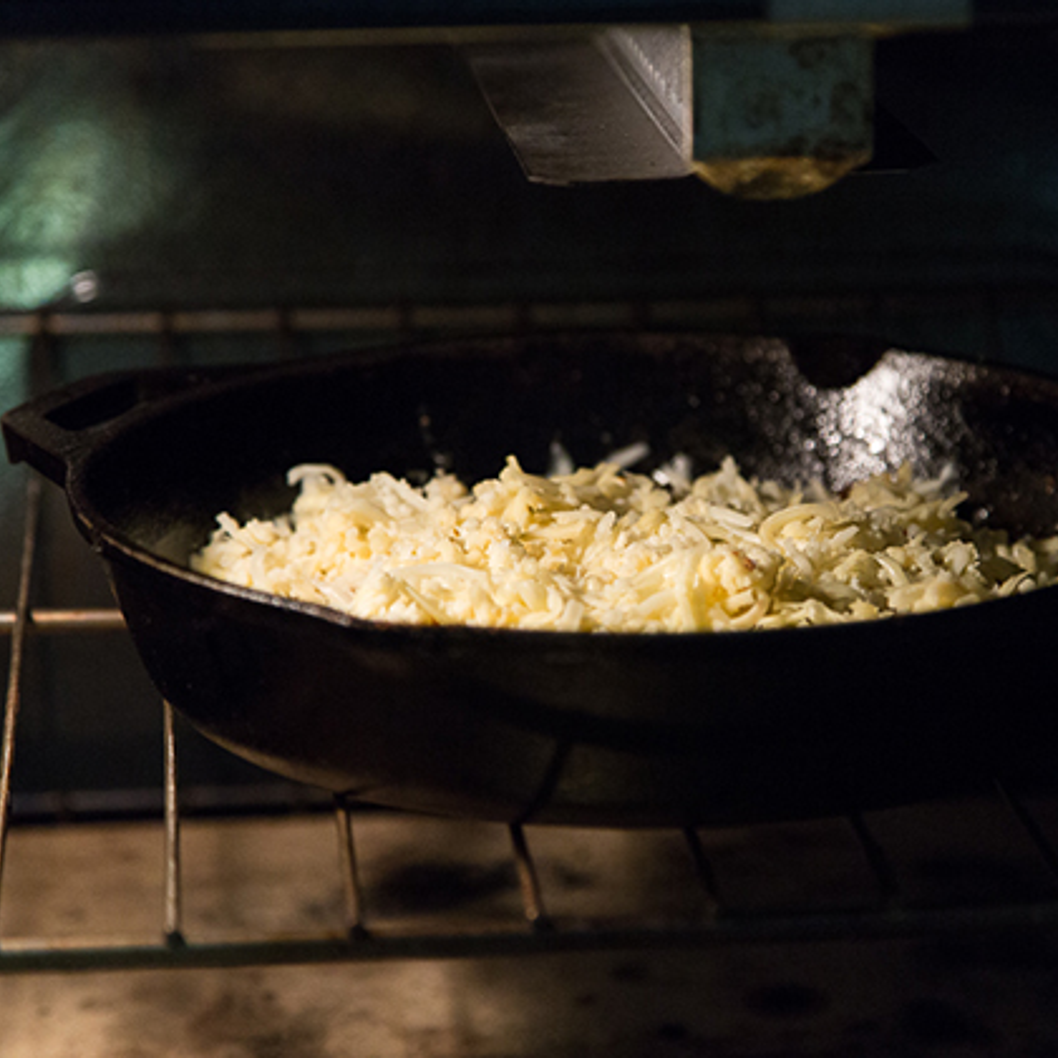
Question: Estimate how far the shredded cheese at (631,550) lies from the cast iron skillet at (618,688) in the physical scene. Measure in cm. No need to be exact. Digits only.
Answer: 11

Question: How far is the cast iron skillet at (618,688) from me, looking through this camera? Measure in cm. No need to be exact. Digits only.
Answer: 49

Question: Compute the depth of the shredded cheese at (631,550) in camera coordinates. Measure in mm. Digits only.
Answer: 593

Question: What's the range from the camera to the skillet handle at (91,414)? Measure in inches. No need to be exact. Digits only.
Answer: 26

